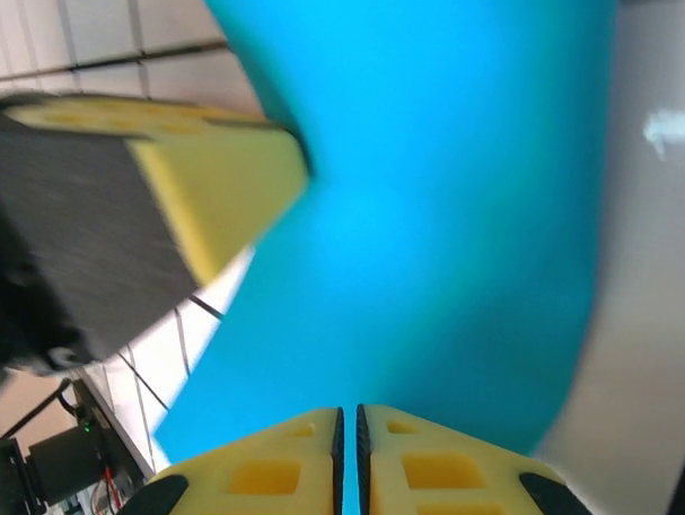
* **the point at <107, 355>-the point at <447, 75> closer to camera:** the point at <447, 75>
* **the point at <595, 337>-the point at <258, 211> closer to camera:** the point at <595, 337>
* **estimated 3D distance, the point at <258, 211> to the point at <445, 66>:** 2.0 inches
